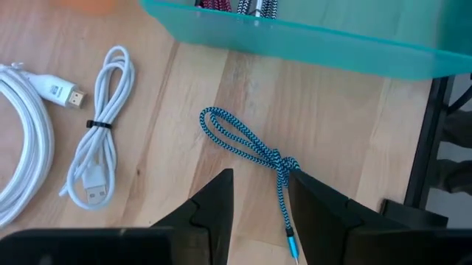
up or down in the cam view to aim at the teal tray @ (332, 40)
Up.
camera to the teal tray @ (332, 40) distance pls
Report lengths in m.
Around 0.151 meters.
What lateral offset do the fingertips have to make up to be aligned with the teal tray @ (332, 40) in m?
Right by 0.050 meters.
